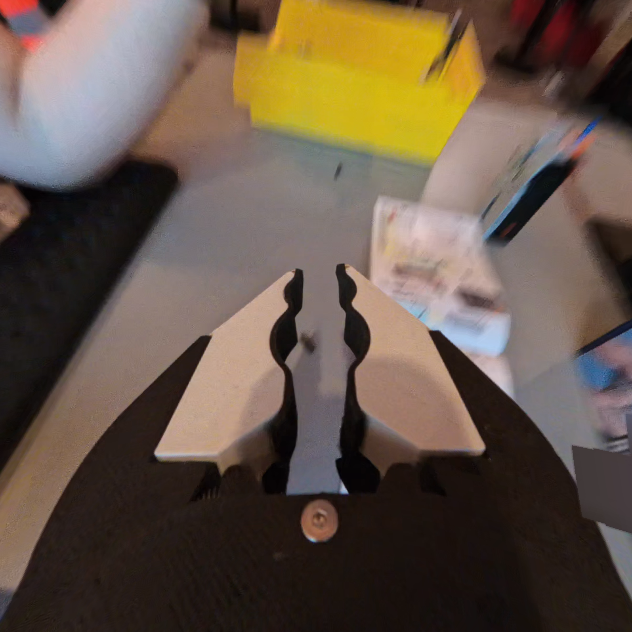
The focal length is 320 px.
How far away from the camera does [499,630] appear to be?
0.137 ft

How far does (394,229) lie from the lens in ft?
1.154

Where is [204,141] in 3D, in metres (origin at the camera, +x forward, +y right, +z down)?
(0.403, -0.144, -0.227)

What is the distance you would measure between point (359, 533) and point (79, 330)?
0.907 feet

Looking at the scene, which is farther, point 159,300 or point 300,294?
point 159,300

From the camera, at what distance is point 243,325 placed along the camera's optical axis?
10.0cm

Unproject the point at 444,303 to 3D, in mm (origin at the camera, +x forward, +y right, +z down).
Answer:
(284, 116, -13)

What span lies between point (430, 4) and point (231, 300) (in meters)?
4.511

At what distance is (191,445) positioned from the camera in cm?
6.8

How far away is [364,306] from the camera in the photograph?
0.106 metres

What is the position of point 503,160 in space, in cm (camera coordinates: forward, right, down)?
(45.6, 28.1, -23.5)

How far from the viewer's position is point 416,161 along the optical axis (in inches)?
16.94

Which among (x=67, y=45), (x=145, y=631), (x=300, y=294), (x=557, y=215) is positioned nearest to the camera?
(x=145, y=631)

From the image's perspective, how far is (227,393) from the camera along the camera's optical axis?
78 millimetres

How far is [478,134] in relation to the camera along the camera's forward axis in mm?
489

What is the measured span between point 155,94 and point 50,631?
32.5 centimetres

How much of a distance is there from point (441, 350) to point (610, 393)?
0.261 m

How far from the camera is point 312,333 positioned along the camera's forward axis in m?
0.278

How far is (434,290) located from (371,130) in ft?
0.828

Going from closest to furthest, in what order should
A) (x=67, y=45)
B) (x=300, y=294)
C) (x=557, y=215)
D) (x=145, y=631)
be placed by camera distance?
(x=145, y=631)
(x=300, y=294)
(x=67, y=45)
(x=557, y=215)

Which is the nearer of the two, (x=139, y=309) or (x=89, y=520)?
(x=89, y=520)

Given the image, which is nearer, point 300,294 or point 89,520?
point 89,520

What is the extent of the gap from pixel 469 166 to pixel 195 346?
486 millimetres
